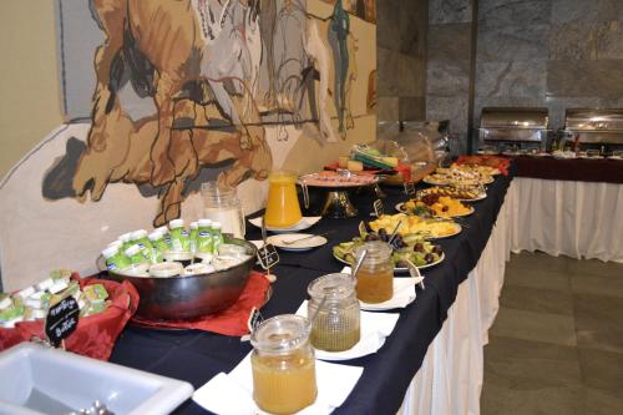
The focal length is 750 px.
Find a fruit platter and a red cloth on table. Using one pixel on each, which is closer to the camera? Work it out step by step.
Fruit platter: at (400, 249), depth ~ 219.6 cm
Red cloth on table: at (223, 317), depth ~ 176.1 cm
Compare the depths: 176.1 < 219.6
Closer to the camera: red cloth on table
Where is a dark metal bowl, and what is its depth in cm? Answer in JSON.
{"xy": [191, 290], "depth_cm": 166.9}
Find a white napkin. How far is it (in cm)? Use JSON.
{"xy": [368, 334], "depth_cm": 166.9}
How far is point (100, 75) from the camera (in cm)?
204.5
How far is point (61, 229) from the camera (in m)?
1.981
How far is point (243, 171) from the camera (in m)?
2.793
